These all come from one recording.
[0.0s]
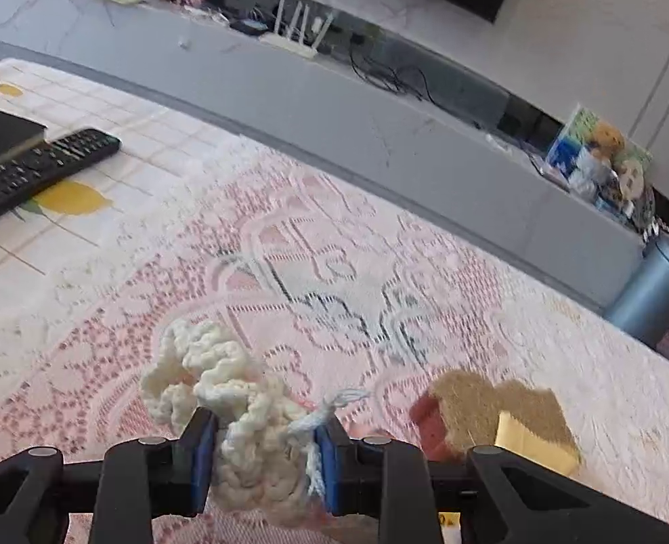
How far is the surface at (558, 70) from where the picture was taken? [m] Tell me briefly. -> Close to 1.66 meters.
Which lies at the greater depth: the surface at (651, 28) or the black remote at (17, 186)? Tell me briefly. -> The surface at (651, 28) is the farther one.
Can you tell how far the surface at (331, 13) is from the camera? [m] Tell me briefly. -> The depth is 1.72 meters.
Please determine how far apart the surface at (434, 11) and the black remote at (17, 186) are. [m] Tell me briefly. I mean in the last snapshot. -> Best guess: 1.71 meters.
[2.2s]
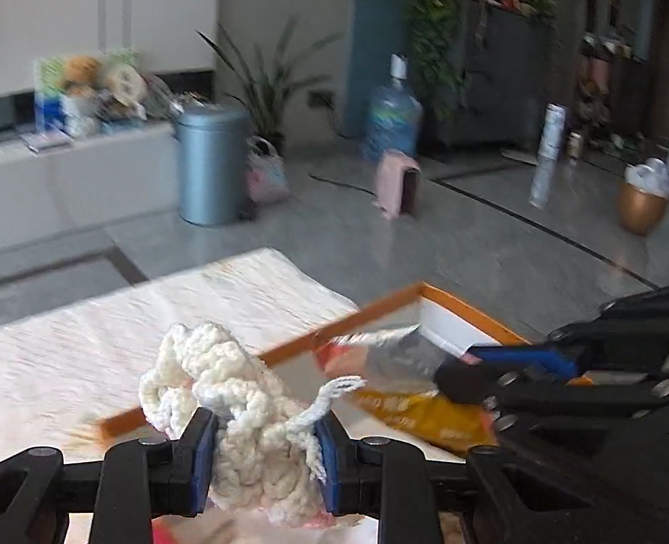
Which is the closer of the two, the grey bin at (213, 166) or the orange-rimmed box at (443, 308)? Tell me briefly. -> the orange-rimmed box
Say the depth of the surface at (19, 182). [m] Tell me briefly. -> 1.38 meters from the camera.
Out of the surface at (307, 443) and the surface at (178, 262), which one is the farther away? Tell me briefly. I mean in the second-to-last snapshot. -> The surface at (178, 262), by depth.
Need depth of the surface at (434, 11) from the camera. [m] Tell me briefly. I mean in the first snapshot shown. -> 1.65 meters.
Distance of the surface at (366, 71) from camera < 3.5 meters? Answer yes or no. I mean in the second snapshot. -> yes
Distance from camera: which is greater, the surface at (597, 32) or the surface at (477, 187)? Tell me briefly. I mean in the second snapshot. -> The surface at (597, 32) is further.
